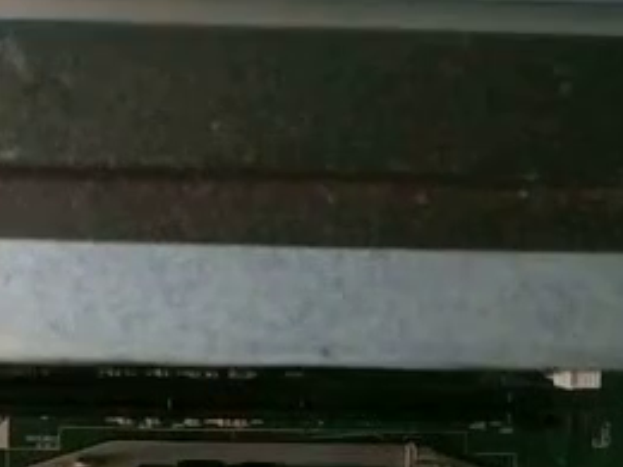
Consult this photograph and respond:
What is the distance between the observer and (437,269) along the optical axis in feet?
0.18

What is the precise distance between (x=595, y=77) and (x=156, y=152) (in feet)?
0.08

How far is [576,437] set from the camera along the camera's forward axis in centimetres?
21.7

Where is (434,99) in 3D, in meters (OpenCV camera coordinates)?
(0.007, -0.007, 0.053)

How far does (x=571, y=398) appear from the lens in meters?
0.21

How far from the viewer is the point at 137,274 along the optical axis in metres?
0.05

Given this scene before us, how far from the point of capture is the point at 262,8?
0.753 ft

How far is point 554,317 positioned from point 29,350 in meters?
0.03

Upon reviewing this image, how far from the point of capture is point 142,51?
0.163ft

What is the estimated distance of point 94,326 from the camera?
0.169 ft

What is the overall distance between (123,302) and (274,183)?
0.41 inches

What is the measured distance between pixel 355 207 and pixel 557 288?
0.01 m

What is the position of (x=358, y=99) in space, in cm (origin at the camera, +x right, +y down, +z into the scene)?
(0.2, -0.7, 5.2)

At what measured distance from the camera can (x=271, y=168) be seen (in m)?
0.05

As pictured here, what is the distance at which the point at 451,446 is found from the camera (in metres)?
0.21

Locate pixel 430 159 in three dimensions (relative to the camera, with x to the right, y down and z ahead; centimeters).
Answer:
(0.6, -0.4, 5.3)
